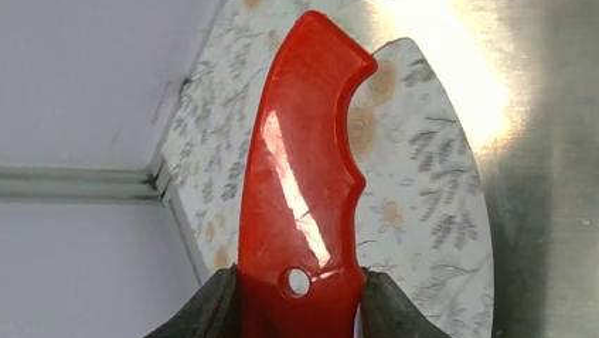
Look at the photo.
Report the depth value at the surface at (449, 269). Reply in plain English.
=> Close to 359 mm.
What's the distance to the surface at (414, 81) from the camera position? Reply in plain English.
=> The camera is 392 mm from the surface at (414, 81).
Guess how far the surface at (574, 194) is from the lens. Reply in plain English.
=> The depth is 147 mm.
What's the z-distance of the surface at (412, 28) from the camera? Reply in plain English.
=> It's roughly 154 mm from the lens.
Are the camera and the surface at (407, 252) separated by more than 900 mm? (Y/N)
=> N
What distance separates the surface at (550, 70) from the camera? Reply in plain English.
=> I'd say 150 mm.
